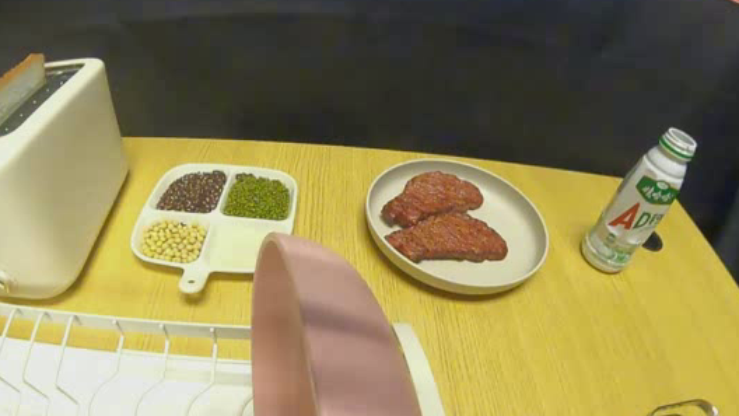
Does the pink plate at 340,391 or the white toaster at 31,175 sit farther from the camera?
I'd go with the white toaster.

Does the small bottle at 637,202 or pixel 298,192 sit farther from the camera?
I'd go with pixel 298,192.

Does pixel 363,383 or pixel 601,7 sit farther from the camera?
I'd go with pixel 601,7.

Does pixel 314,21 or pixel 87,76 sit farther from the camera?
I'd go with pixel 314,21.

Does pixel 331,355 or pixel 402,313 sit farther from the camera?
I'd go with pixel 402,313.

